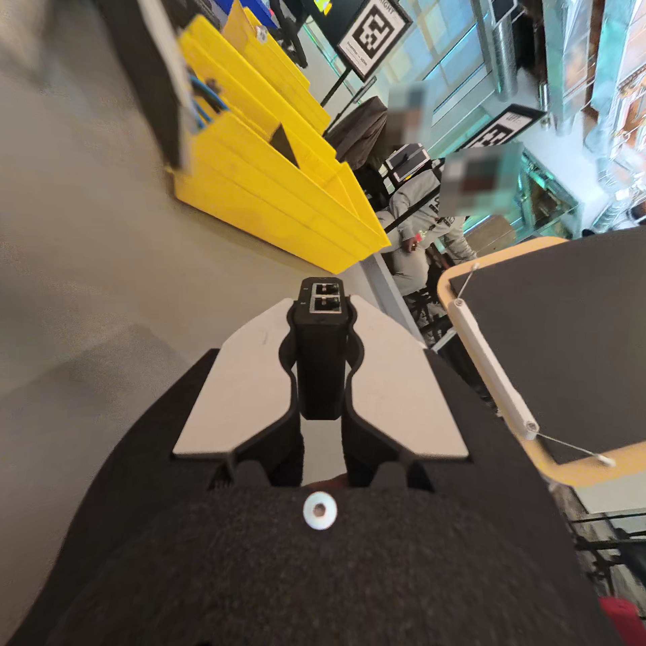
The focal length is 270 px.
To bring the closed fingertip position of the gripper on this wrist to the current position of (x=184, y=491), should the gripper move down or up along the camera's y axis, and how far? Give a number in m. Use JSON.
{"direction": "down", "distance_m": 0.044}

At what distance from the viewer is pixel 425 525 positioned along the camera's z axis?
4.7cm

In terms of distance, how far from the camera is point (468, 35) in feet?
15.172

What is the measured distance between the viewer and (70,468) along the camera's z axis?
128 mm

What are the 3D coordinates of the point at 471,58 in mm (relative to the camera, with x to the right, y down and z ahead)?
(2704, -4821, 4944)

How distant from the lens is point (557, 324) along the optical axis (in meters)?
0.397

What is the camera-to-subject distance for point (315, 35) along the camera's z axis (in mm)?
3874

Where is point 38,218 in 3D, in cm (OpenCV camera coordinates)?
(-18.1, -6.7, 17.3)

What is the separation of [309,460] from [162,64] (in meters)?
0.254

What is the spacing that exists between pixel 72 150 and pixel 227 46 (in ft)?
0.786

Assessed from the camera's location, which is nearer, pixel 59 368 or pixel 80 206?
pixel 59 368

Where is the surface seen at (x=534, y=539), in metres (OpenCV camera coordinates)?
(0.038, 0.039, 0.049)

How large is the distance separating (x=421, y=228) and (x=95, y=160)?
78.12 inches

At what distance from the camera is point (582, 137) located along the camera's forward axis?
4.211 m

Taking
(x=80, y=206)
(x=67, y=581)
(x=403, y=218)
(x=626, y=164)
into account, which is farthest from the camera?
(x=626, y=164)

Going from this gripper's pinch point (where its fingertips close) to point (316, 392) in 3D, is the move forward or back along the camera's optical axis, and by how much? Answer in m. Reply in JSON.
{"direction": "back", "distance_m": 0.026}

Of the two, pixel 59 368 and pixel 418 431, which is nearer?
pixel 418 431

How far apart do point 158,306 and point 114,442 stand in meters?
0.096

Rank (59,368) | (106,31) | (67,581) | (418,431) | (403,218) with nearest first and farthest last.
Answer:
(67,581) → (418,431) → (106,31) → (59,368) → (403,218)

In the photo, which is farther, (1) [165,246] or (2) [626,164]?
(2) [626,164]

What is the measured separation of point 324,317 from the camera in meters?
0.105

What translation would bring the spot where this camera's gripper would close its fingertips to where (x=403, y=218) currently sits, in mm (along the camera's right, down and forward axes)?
(335, -423, 984)

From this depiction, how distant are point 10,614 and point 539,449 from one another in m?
0.463

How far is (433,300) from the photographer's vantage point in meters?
2.947

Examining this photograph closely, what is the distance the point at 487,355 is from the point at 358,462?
260 millimetres

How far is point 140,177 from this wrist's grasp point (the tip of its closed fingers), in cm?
23.9

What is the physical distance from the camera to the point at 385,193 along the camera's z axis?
104.15 inches
